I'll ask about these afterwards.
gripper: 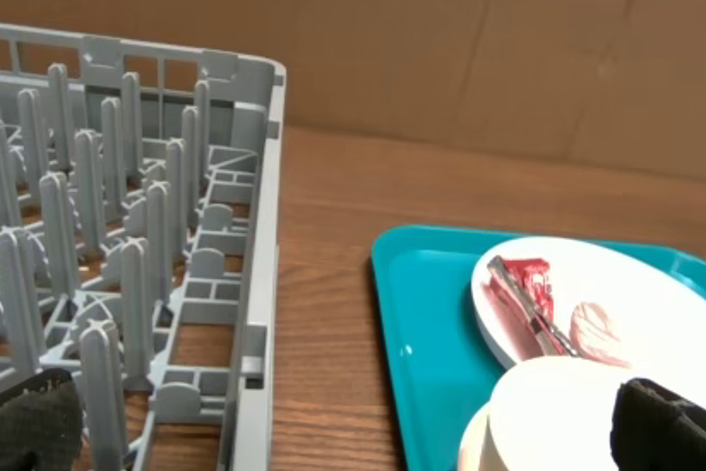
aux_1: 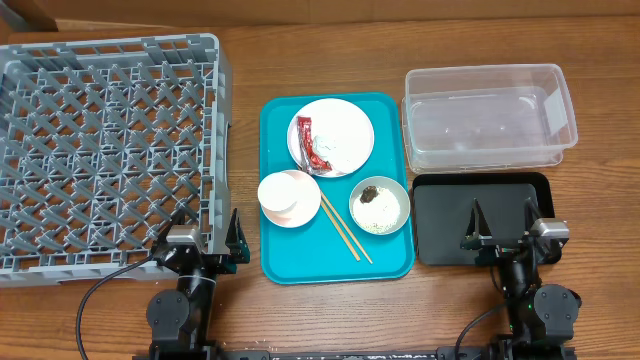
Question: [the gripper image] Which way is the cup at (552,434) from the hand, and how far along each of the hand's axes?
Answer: 2.8 inches right, 3.3 inches down, 2.7 inches forward

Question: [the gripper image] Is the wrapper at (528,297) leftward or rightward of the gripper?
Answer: right

